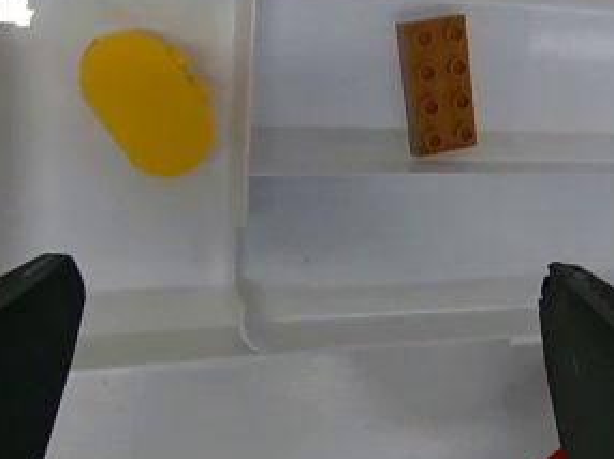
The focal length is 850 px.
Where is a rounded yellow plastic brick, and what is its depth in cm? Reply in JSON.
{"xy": [142, 91], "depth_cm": 33.7}
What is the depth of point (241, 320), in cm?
39.0
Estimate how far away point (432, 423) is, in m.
0.450
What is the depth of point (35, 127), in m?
0.356
